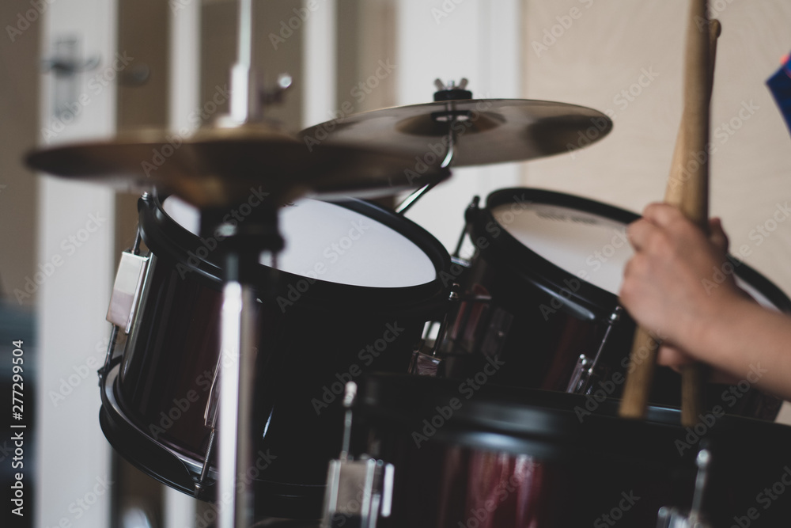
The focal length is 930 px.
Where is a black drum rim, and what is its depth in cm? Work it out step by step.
Pixel: (318, 290)
Edges: (142, 237), (448, 285)
Size in pixels = √((448 − 142)² + (285 − 237)²) = 310 px
True size ≈ 25.0 cm
Depth = focal length × true size / size in pixels = 930 × 25.0 / 310 = 75.0 cm
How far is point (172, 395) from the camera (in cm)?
76.4
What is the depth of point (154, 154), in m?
0.503
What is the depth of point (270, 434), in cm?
74.8
